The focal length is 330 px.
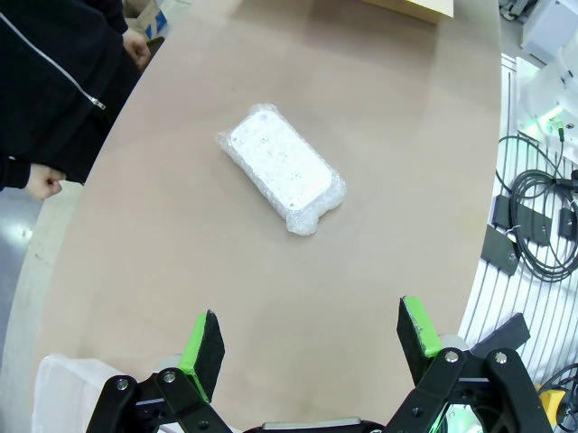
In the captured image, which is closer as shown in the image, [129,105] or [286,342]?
[286,342]

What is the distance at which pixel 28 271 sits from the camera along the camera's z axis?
53.17 inches

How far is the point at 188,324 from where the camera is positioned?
40.4 cm

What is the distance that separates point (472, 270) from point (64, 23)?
74.6 cm

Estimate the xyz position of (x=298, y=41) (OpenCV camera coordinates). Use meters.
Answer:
(0.016, -0.296, 0.483)

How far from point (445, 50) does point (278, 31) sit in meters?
0.291

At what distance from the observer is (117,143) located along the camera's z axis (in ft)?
1.525

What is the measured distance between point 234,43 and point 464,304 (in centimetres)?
53.6

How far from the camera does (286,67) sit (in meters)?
0.473

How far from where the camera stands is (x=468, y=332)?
1.683 feet

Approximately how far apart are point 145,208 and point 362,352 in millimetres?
355

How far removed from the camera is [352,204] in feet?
1.392

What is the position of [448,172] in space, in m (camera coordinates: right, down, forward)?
(0.228, -0.068, 0.425)

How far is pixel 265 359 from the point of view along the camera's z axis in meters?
0.391

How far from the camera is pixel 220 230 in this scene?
0.427 metres

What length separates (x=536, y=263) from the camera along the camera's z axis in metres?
0.500

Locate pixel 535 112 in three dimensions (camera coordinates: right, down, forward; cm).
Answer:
(56.1, -24.6, 56.2)

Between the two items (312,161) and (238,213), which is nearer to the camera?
(312,161)

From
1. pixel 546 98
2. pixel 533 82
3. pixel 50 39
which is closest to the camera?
pixel 50 39

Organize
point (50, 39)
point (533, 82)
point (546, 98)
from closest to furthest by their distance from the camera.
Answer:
point (50, 39) < point (546, 98) < point (533, 82)

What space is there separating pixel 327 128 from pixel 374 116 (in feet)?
0.238

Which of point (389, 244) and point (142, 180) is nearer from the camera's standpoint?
point (389, 244)

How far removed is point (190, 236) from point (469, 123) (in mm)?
448
